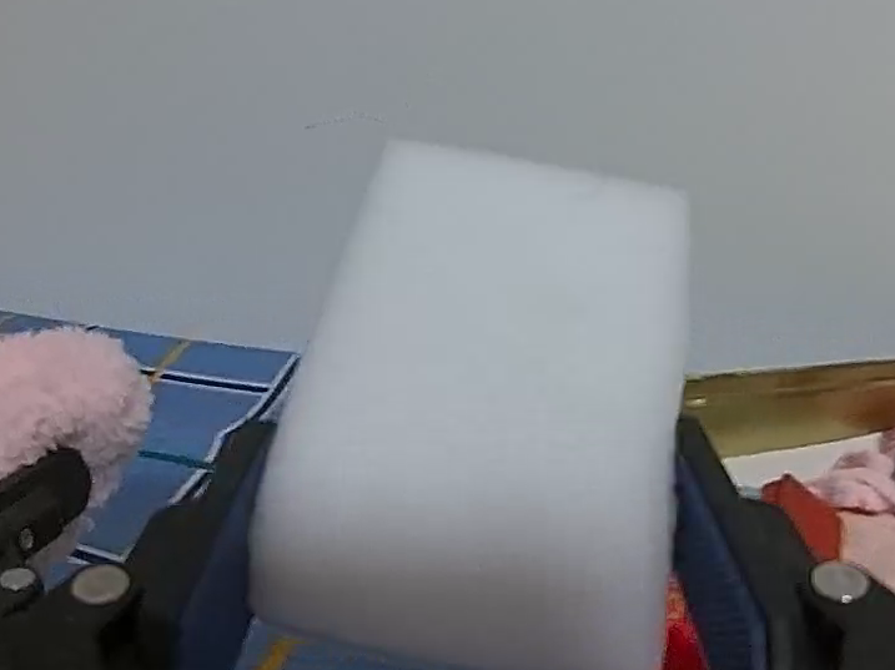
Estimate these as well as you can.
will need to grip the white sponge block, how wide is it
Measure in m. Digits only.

0.055

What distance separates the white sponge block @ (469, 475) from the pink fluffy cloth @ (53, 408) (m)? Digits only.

0.147

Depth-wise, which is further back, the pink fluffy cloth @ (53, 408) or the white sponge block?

pink fluffy cloth

